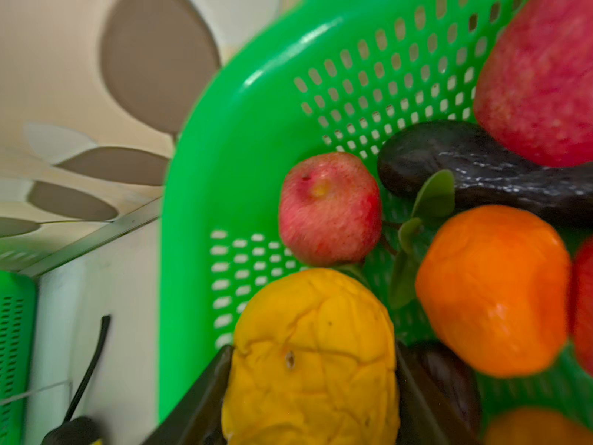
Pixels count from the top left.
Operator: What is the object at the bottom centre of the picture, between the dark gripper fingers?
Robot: It is a rounded yellow object with a creased surface, resembling an artificial fruit or vegetable.
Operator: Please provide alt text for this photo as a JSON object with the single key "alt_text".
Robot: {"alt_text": "A close view into a green perforated basket holding colourful fruit-like items, with a black gripper around a creased yellow one."}
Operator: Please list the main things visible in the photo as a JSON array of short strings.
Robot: ["green perforated plastic basket", "creased yellow object", "small red apple-like fruit", "orange fruit with green leaves", "long dark glossy object", "large pinkish-red fruit", "black gripper fingers", "black cable", "wall with leaf pattern"]
Operator: Not the pixel distance, the real one: how far is the point located at (493, 288) from the point located at (310, 319)?
Robot: Roughly 0.067 m
